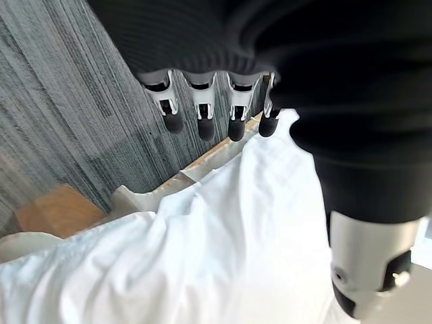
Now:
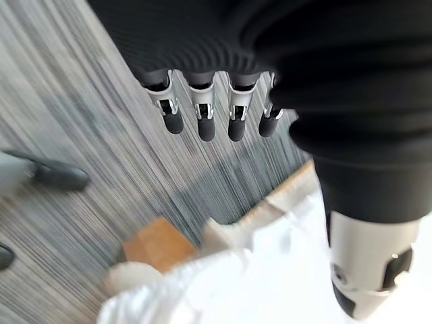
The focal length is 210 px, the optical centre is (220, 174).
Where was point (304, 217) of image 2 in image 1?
[206, 184]
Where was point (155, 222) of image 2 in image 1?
[57, 188]
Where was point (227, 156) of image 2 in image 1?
[147, 125]
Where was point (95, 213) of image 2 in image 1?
out of view
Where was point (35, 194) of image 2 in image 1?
out of view
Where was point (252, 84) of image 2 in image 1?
on the gripper
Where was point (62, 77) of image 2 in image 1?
out of view
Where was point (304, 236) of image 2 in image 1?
[204, 200]
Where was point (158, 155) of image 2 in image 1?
[62, 114]
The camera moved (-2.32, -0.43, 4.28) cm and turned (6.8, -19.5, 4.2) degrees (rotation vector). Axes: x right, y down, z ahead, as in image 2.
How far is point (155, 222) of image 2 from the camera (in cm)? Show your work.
Same point in image 1: (57, 188)
Lens distortion: small
With the camera's turn undone = (57, 188) rotated by (-6.8, 19.5, -4.2) degrees = (151, 217)
Shift in y = 217 - 222 = -5 px, too small to triangulate
Depth by eye ≈ 63.4 cm
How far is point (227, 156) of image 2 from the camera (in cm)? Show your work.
Same point in image 1: (147, 125)
Lens distortion: small
With the camera's turn undone = (147, 125) rotated by (-6.8, 19.5, -4.2) degrees = (220, 155)
Shift in x = 220 - 227 = -7 px, too small to triangulate
Depth by eye ≈ 72.7 cm
